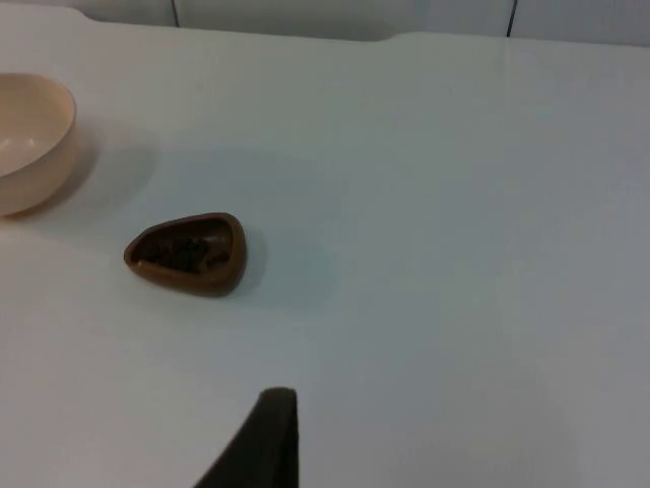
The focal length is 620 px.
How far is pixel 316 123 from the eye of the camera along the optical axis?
620 millimetres

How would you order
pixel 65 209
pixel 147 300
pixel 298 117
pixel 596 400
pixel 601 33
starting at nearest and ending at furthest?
pixel 596 400, pixel 147 300, pixel 65 209, pixel 298 117, pixel 601 33

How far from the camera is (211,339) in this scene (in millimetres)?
457

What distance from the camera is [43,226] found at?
0.54m

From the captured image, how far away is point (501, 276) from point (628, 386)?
11.9 centimetres

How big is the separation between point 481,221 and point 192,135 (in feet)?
0.95

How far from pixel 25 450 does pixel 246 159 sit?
310 mm

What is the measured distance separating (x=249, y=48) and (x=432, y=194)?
30.3cm

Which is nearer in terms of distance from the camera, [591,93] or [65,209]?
[65,209]

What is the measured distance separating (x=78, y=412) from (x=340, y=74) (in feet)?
1.43

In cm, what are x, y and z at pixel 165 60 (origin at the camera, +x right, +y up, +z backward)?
(-17.7, 22.5, -69.6)

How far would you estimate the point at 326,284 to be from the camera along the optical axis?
1.602ft

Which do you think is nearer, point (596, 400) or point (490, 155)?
point (596, 400)

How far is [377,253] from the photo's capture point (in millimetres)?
508

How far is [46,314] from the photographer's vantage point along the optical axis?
1.559 ft

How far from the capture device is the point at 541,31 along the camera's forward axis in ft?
2.31

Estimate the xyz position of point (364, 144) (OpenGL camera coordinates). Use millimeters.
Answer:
(39, 113, -597)

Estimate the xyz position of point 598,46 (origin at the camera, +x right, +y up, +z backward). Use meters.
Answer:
(0.307, 0.241, -0.698)

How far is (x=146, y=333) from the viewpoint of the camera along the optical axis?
18.19 inches

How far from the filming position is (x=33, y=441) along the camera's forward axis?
1.344ft

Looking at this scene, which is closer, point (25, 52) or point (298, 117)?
point (298, 117)

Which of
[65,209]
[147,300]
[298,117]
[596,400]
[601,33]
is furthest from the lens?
[601,33]

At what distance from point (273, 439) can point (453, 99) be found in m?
0.60
